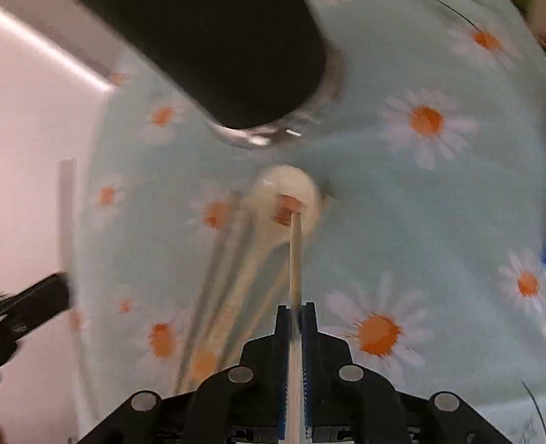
What is the Euclidean distance between the spot at column 329, row 123 and the spot at column 96, row 442, in centimetres? Leave out the unit. 19.9
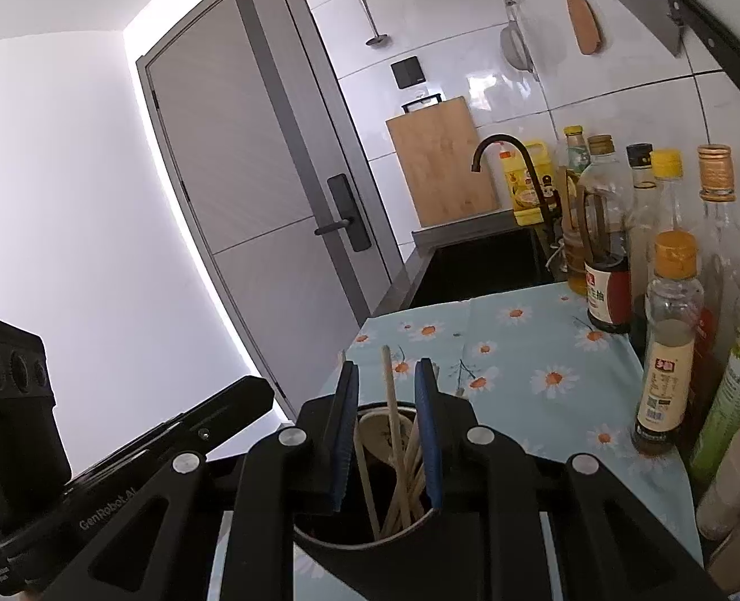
What is the Euclidean distance between the spot at column 230, row 123 and the spot at column 589, row 212, in centimetres? Leave out the unit. 130.0
